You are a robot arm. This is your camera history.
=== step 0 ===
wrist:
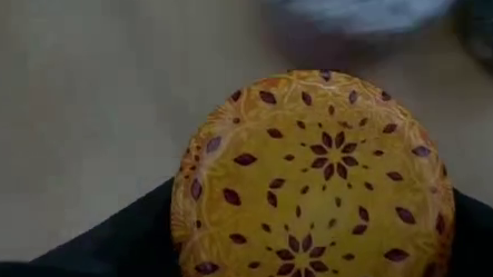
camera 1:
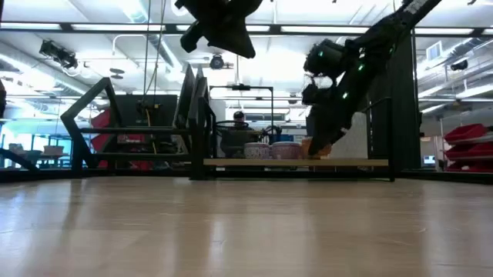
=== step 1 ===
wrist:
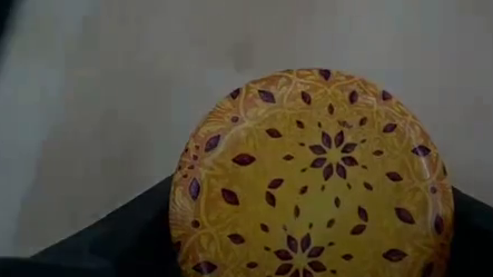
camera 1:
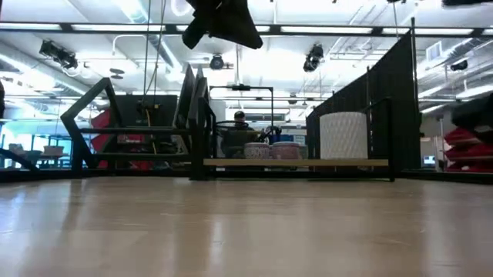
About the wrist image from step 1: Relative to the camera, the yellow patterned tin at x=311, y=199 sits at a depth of 76mm.
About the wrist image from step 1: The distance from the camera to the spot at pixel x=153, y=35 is 124mm.
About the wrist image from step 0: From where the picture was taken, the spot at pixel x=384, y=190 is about 75mm away.
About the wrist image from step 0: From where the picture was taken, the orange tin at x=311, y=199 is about 75mm away.
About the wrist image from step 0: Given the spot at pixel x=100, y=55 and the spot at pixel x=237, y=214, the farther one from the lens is the spot at pixel x=100, y=55.
